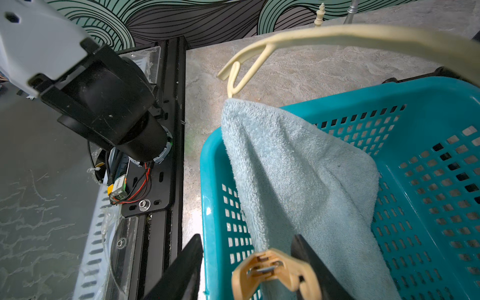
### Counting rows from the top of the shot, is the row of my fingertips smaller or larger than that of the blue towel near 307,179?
larger

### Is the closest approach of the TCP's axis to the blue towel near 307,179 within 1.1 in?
nope

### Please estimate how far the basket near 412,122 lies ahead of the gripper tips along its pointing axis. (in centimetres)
12.6

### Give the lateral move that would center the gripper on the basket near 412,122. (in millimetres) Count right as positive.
192

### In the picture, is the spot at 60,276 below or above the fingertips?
below

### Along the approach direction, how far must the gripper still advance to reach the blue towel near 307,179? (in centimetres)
7.8

